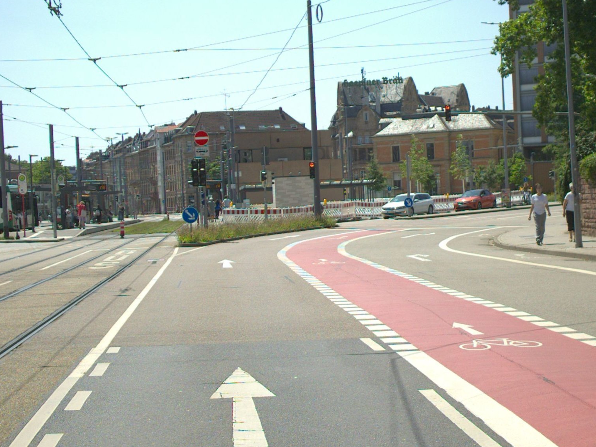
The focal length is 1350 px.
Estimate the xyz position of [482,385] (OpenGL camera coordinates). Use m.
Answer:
(1.44, -1.26, -10.49)

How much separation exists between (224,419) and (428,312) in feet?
27.8

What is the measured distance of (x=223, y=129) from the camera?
53.5 meters

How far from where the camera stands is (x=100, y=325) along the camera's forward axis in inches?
672

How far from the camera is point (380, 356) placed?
12.9 m

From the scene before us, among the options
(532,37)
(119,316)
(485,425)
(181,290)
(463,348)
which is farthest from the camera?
(532,37)

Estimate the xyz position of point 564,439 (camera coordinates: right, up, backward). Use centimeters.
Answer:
(161, -130, -813)

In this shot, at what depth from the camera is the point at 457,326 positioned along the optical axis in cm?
1558

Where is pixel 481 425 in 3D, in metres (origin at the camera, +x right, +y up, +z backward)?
(1.20, -1.32, -8.81)

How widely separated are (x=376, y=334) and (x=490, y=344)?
5.66ft

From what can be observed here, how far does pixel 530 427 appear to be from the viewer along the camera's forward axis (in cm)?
874

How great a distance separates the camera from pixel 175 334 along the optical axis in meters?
15.7

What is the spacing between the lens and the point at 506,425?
880 centimetres

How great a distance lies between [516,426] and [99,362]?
536 cm

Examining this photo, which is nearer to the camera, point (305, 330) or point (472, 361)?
point (472, 361)

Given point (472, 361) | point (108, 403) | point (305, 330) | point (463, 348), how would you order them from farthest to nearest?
point (305, 330), point (463, 348), point (472, 361), point (108, 403)

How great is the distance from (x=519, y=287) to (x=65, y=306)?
7334 millimetres

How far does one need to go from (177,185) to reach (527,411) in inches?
1598

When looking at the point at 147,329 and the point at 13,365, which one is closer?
the point at 13,365

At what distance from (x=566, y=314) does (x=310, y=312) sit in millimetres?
3594

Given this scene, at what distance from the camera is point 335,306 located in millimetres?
18944

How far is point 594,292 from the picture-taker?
20349 millimetres
